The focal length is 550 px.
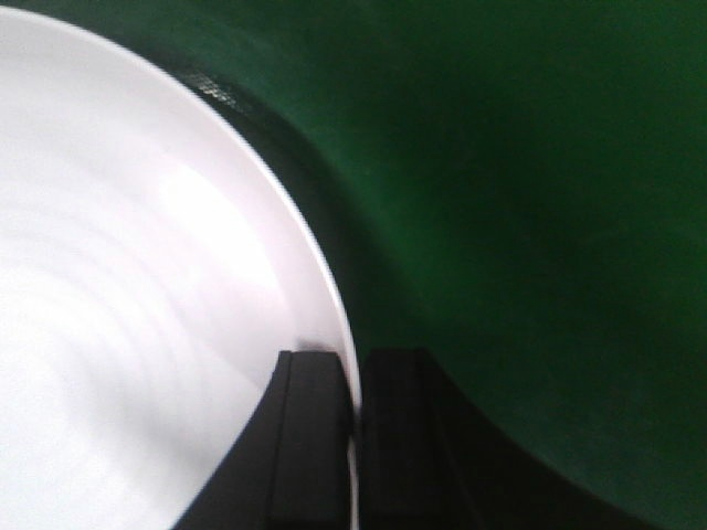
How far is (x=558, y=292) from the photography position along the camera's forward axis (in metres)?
0.147

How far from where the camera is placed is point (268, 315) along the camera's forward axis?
5.43 inches

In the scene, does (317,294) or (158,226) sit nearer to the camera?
(317,294)

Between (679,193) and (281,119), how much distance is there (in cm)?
10.5

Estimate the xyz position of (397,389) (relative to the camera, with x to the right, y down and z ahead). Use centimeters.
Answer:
(0.8, 2.5, 9.6)

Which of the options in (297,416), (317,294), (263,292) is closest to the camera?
(297,416)

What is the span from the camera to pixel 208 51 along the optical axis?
5.27 inches

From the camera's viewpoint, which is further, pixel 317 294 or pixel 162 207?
pixel 162 207

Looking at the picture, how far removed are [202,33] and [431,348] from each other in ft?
0.327

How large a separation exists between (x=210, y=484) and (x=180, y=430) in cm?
7.8

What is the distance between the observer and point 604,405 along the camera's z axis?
147 millimetres

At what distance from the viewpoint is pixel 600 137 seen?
0.142 m

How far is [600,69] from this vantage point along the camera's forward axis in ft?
0.457

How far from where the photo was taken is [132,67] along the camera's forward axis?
0.352 ft

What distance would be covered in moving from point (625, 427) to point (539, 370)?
0.028 meters

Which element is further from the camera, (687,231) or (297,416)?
(687,231)

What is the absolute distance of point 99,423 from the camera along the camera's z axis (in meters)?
0.152

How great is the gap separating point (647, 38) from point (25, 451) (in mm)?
200

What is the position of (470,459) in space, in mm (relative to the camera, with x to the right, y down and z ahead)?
(16, 30, 76)

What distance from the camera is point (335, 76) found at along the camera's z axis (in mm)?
137

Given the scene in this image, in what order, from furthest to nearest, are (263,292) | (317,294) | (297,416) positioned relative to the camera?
(263,292)
(317,294)
(297,416)

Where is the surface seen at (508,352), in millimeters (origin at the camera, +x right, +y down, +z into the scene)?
(42, 28, 147)
